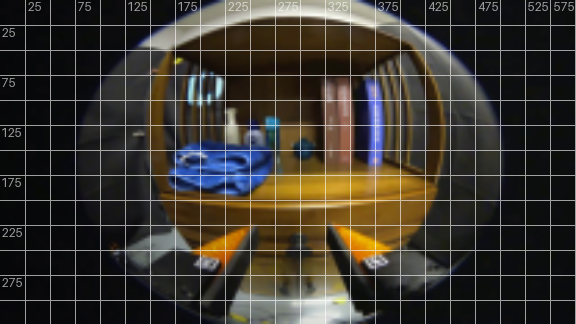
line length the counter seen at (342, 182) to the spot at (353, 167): 10.7 centimetres
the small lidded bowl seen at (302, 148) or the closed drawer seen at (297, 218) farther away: The small lidded bowl
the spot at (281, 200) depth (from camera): 19.7 centimetres
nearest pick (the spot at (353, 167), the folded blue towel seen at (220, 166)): The folded blue towel seen at (220, 166)
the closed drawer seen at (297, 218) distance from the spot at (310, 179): 9.9 centimetres
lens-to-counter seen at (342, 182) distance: 24.2 centimetres
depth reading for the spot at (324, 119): 34.5 centimetres
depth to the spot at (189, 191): 20.9 centimetres
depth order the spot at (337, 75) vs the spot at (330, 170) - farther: The spot at (337, 75)
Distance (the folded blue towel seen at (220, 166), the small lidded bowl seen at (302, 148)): 23.8 centimetres
